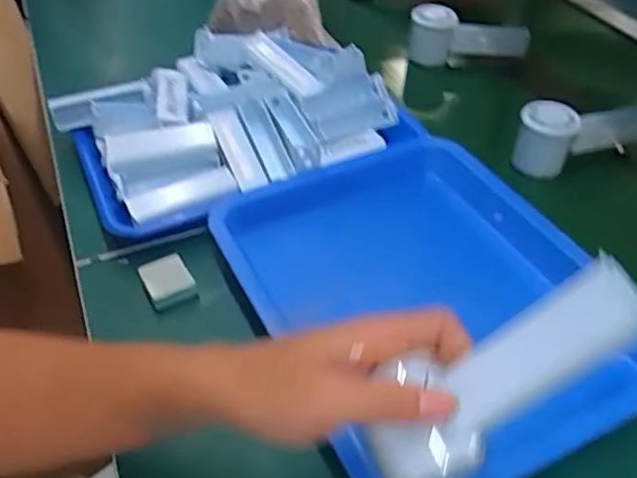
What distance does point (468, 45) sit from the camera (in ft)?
2.604

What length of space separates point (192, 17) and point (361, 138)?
0.651 metres

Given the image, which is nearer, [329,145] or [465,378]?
[465,378]

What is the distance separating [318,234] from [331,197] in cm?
3.8

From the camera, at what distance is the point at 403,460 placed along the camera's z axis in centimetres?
26.7

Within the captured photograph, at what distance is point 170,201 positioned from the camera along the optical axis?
0.548 m

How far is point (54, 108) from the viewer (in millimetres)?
610

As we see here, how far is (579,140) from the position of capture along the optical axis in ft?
1.972

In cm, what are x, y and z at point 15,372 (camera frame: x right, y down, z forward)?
(-17.2, 7.6, 32.5)

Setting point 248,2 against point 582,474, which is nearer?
point 582,474

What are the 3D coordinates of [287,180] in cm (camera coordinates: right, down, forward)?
(-2.9, -5.4, 55.6)

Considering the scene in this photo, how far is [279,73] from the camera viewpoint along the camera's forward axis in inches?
24.69

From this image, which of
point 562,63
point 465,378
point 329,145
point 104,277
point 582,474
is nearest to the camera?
point 465,378

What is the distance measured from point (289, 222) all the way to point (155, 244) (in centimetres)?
12.5

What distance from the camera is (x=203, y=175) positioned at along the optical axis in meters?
0.563

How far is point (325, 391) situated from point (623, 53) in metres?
0.833

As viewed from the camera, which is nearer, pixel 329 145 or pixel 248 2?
pixel 329 145

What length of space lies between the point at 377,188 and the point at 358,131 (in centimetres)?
8.4

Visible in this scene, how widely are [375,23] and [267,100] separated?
0.445m

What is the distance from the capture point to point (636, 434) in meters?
0.362

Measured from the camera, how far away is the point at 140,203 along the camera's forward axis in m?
0.543

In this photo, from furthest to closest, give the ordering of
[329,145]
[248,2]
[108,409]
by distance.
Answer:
[248,2]
[329,145]
[108,409]

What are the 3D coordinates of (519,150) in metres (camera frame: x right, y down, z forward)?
(0.208, -0.090, 0.608)
